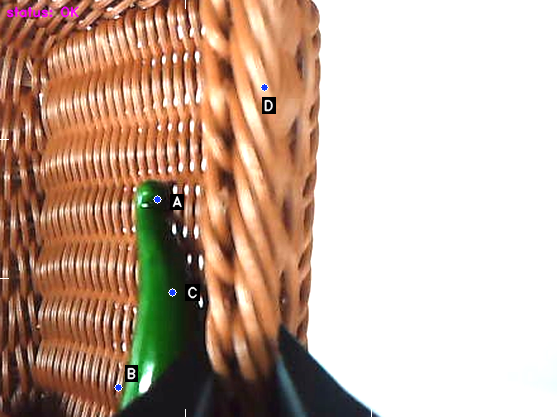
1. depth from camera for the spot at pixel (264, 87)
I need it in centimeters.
10.7
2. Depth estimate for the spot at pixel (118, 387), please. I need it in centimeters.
20.4
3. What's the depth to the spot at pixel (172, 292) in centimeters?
16.4
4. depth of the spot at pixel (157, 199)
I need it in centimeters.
18.8
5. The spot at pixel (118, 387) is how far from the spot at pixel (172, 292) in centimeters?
6.4
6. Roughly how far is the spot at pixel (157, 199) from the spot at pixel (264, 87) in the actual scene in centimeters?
9.1
